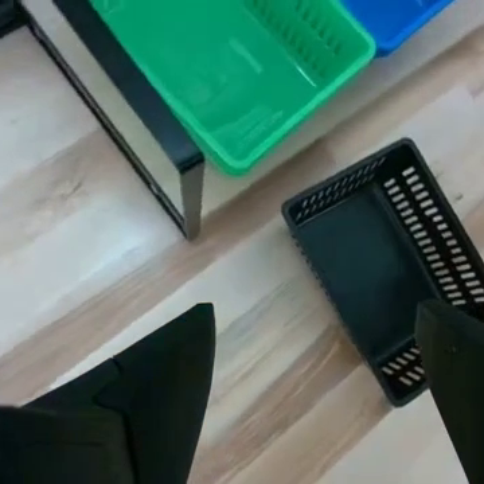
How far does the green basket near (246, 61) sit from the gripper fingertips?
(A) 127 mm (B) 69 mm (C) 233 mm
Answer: C
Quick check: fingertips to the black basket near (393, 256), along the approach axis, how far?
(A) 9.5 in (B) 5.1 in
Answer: A
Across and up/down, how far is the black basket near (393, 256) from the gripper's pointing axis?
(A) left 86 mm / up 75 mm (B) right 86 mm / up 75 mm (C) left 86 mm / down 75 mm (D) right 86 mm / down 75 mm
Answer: D
